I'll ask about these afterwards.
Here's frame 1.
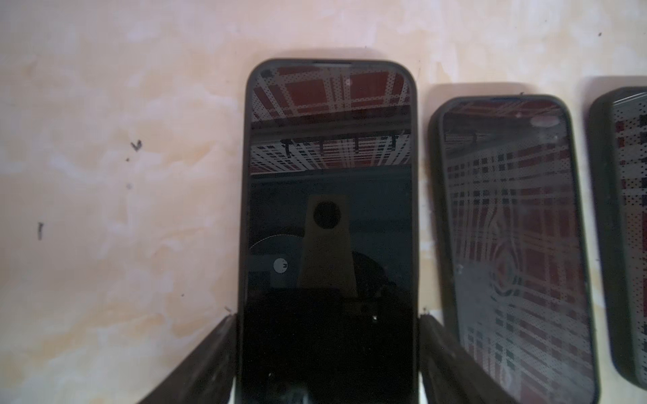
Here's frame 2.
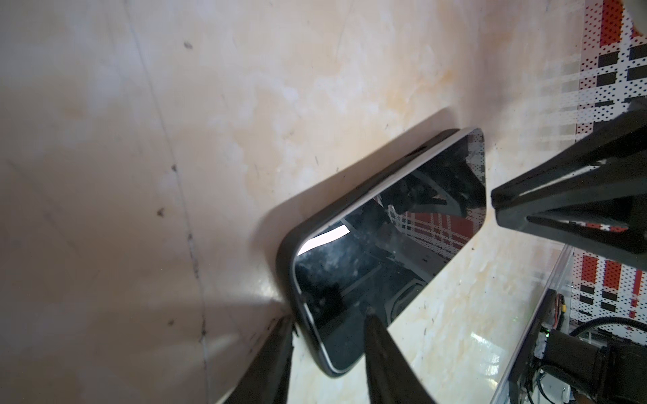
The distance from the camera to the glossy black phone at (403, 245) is 11.6 centimetres.
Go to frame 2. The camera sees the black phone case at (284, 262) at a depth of 8.6 centimetres.
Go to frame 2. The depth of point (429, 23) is 13.1 centimetres.
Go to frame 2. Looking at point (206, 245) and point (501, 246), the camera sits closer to point (206, 245).
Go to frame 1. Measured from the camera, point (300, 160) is 9.5 centimetres away.
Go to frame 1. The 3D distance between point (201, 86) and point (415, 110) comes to 9.6 centimetres.
